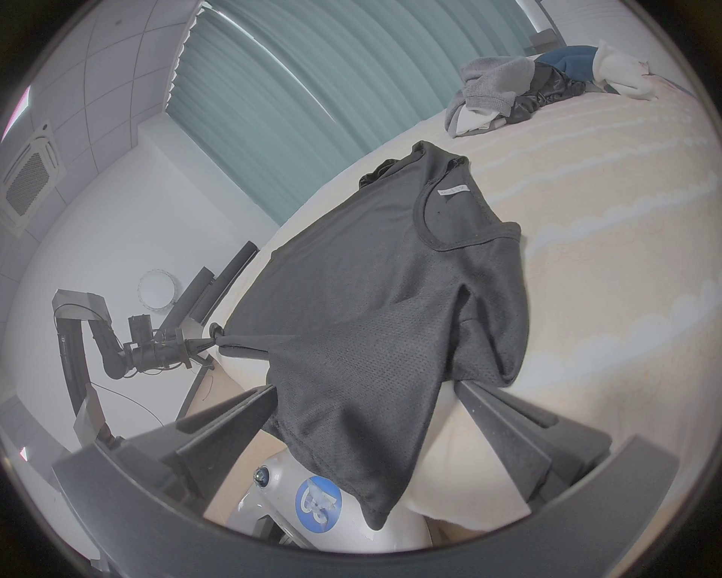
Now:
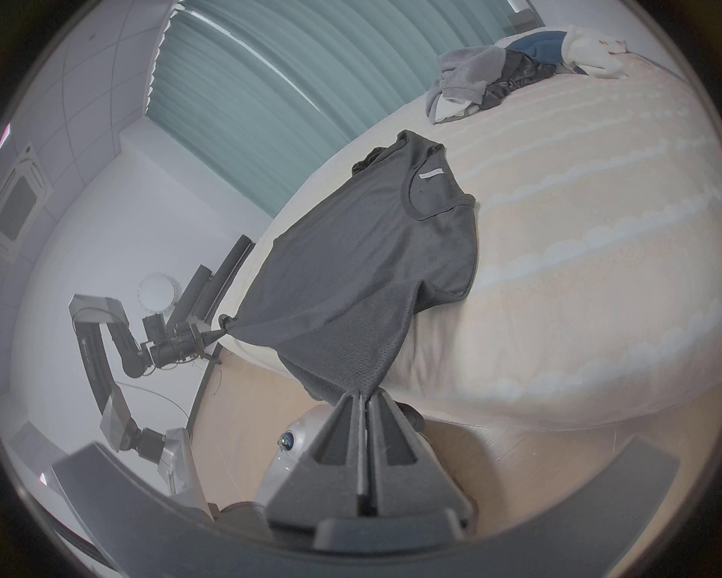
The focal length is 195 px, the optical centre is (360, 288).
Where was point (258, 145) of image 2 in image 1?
[272, 153]
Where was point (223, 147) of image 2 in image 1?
[238, 152]
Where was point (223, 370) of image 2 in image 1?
[215, 377]
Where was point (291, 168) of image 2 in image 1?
[303, 179]
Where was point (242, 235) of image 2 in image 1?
[248, 241]
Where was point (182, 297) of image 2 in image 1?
[182, 297]
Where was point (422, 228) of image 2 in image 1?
[442, 263]
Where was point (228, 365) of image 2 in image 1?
[220, 373]
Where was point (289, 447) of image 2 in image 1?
[263, 484]
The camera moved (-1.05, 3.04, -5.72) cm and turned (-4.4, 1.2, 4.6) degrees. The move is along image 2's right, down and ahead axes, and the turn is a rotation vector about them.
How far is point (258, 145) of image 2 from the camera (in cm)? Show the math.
Match in image 1: (272, 153)
Lens distortion: too large to triangulate
Depth ~ 160.1 cm
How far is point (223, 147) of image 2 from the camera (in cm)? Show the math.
Match in image 1: (238, 152)
Lens distortion: too large to triangulate
Depth ~ 160.9 cm
